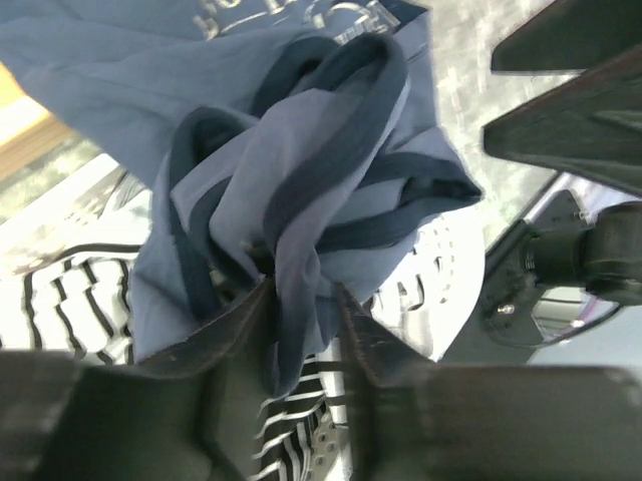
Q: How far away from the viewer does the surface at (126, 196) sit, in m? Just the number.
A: 0.230
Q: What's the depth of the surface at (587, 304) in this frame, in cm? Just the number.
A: 47.7
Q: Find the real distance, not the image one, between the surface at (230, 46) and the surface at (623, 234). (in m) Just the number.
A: 0.351
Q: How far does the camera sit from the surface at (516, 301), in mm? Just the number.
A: 429
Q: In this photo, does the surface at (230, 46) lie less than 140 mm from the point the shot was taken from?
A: no
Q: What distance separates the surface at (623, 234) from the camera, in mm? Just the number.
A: 337
